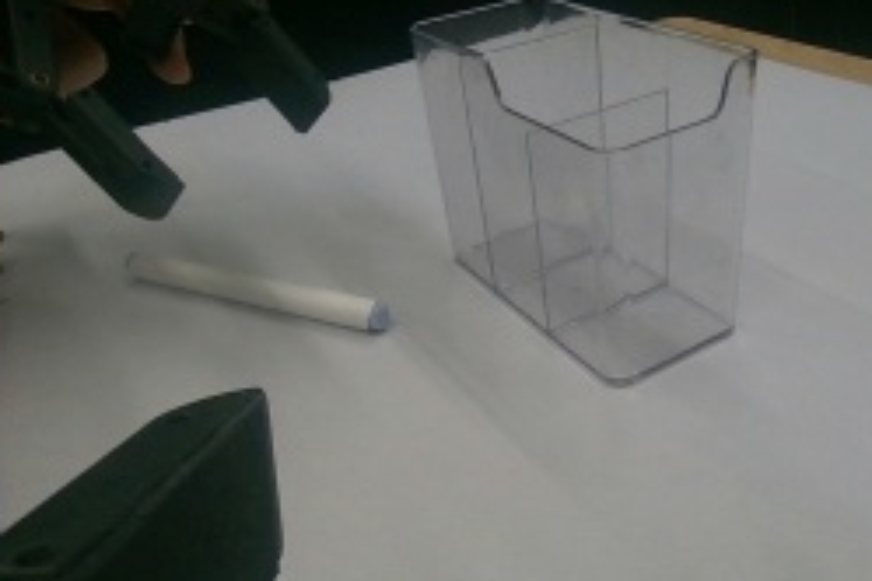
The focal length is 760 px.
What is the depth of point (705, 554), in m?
0.207
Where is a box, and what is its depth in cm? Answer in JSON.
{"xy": [590, 176], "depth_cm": 22.0}
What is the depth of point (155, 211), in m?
0.249
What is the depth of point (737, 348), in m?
0.280
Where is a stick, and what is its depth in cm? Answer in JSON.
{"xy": [257, 295], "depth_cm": 32.3}
